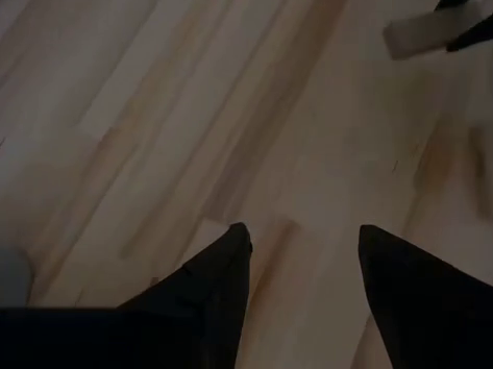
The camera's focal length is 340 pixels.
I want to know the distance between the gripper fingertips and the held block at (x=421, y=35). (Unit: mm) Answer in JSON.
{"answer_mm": 205}
